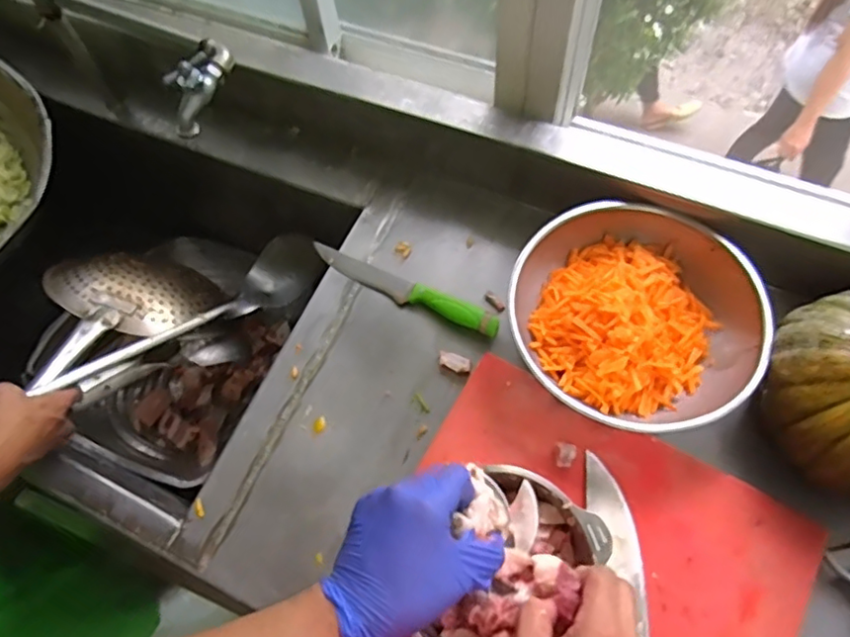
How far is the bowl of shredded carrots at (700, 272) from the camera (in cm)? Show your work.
Endpoints: (508, 317), (773, 317)
Real span ≈ 30.8 cm
Span in pixels = 773 - 508 = 265 px
Focal length ≈ 600 px
Depth = focal length · real span / span in pixels = 600 · 30.8 / 265 = 69.7 cm
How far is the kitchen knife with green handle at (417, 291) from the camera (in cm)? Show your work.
Endpoints: (321, 258), (498, 329)
Real span ≈ 24.5 cm
Span in pixels = √((498 - 321)² + (329 - 258)²) = 191 px
Depth = focal length · real span / span in pixels = 600 · 24.5 / 191 = 77.0 cm
